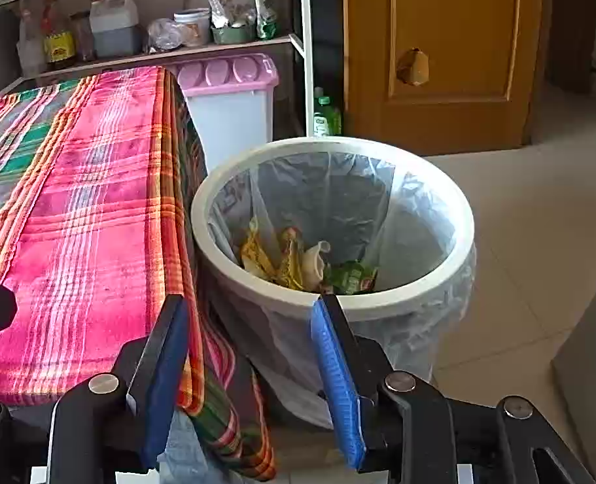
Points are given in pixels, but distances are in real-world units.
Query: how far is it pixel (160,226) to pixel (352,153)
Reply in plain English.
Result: roughly 25.1 cm
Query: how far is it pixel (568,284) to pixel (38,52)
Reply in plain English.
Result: roughly 177.8 cm
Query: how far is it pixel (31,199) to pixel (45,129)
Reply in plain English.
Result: roughly 17.1 cm
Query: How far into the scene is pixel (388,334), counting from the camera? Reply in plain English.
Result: Close to 27.6 cm.
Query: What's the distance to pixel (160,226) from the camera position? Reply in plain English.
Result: Around 24.3 cm.
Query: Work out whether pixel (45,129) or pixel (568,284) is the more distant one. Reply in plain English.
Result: I think pixel (568,284).
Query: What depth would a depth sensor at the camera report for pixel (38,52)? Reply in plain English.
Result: It's 106.4 cm away.
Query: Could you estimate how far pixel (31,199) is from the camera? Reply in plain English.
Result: 26.8 cm.
